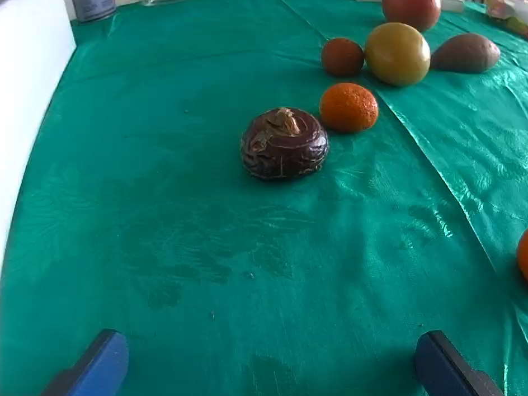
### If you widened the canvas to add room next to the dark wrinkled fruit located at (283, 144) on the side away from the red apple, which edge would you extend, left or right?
left

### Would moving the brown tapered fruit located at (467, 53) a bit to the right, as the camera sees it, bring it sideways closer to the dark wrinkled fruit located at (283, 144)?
no

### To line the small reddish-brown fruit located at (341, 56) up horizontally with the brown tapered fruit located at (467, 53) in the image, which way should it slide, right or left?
right

